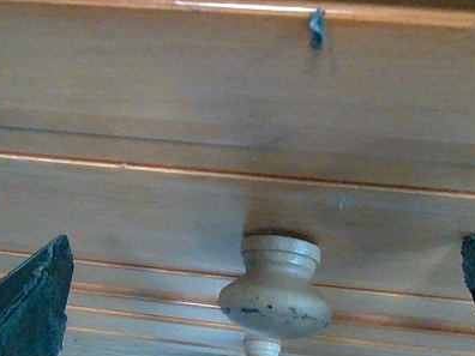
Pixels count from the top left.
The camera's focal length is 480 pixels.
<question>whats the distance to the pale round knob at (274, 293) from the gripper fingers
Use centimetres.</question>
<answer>1.0</answer>
